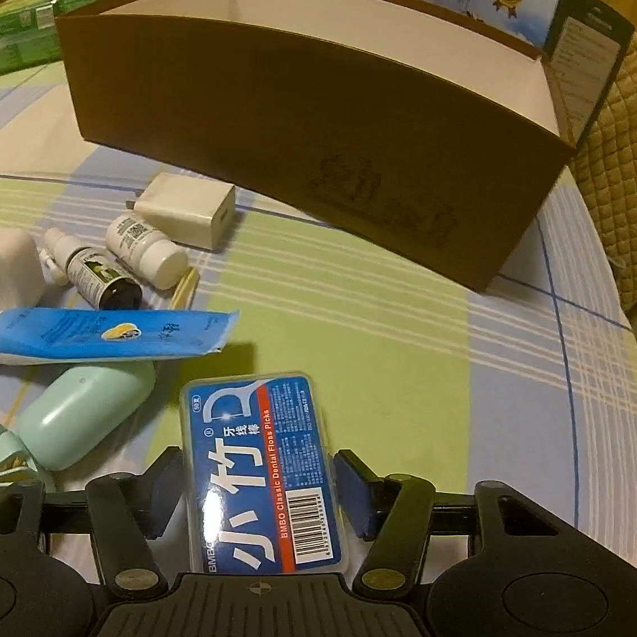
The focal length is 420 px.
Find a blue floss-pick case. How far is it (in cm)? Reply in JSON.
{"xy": [267, 475], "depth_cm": 13.0}
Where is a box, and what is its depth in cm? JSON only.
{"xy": [317, 154], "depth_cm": 22.2}
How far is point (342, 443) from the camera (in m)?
0.188
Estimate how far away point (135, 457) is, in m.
0.180
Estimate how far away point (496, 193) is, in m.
0.181
